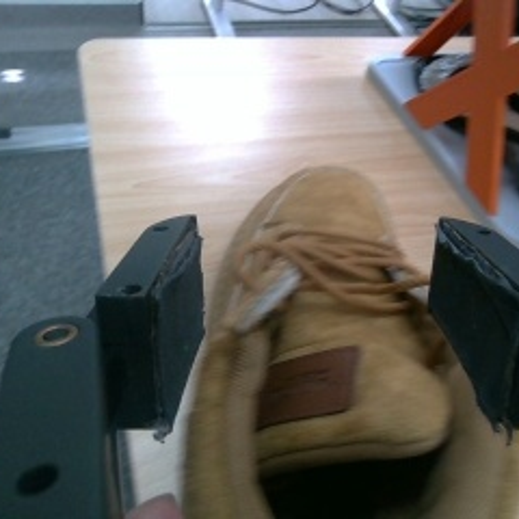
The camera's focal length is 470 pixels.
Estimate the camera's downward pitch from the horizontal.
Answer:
about 53°
